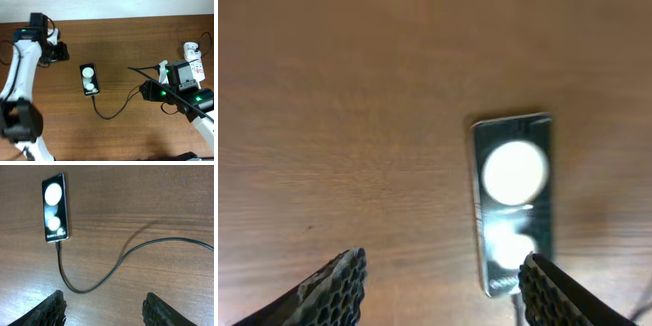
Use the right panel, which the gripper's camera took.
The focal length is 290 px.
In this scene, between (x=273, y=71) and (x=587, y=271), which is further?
(x=587, y=271)

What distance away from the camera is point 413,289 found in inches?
10.19

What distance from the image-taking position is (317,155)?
8.65 inches

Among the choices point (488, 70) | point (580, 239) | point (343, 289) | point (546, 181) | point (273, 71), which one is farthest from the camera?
point (580, 239)

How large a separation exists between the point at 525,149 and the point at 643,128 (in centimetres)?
12.6

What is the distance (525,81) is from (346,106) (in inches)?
5.53

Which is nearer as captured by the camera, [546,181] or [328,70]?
[328,70]

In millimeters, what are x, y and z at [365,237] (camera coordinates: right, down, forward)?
(-56, 60, 240)

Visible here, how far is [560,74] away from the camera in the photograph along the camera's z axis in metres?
0.239

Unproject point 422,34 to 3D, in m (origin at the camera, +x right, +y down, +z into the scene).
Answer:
(-0.009, -0.093, 0.214)

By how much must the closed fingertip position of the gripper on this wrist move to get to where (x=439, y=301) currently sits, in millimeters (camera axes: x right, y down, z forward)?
(0, 92, 171)

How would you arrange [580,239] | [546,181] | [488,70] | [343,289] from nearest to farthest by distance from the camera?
[343,289] < [488,70] < [546,181] < [580,239]

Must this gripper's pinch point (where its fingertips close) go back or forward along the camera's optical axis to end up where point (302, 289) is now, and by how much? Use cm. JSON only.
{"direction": "back", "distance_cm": 2.6}

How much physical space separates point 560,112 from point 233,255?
0.284 metres

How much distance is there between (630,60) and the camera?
0.248m

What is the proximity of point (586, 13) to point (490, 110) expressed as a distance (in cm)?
11.1

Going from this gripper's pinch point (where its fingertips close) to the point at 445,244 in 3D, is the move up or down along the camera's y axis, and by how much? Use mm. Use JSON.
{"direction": "down", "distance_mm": 37}

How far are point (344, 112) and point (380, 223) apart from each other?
0.300 ft

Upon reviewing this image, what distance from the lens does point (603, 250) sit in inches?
11.36

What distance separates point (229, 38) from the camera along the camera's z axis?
0.194 m

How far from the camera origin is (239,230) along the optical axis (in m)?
0.222

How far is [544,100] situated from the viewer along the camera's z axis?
0.792 ft

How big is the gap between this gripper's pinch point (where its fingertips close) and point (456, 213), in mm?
156

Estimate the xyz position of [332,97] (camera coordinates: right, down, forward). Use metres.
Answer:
(-0.073, -0.047, 0.213)

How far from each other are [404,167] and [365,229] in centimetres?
6.0

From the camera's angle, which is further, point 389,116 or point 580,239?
point 580,239

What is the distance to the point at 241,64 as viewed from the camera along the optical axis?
0.651 ft
